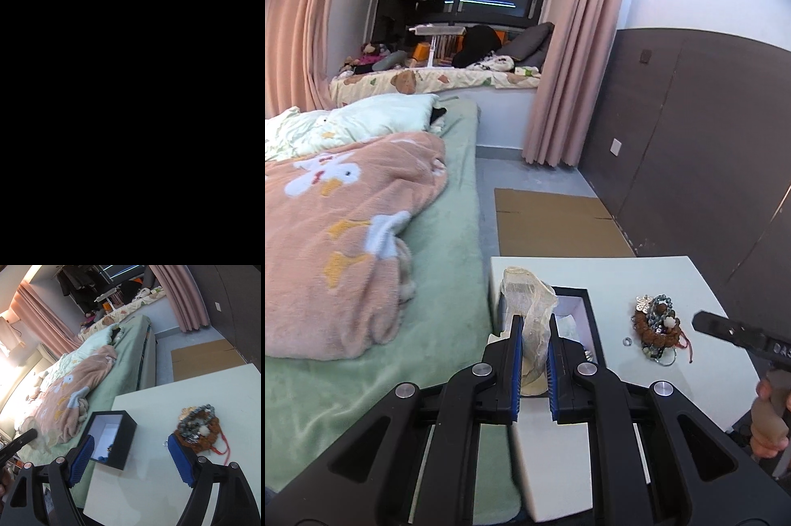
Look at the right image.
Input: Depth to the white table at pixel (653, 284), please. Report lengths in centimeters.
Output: 41cm
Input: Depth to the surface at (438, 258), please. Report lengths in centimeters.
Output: 37cm
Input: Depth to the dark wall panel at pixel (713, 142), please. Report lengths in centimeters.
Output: 67cm
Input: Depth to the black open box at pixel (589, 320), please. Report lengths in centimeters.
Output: 27cm
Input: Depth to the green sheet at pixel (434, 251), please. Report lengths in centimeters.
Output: 37cm
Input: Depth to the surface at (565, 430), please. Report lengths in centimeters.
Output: 22cm
